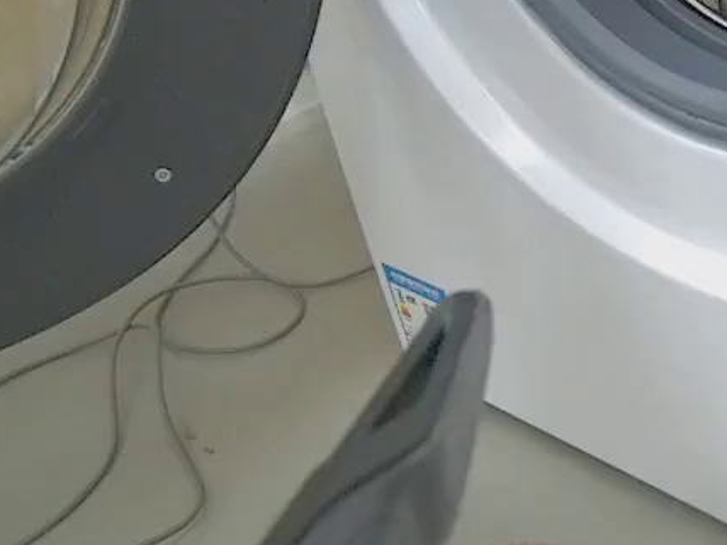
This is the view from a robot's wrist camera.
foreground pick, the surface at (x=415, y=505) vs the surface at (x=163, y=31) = the surface at (x=415, y=505)
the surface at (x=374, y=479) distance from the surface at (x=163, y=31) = 0.397 metres
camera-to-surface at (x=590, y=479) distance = 0.609 metres
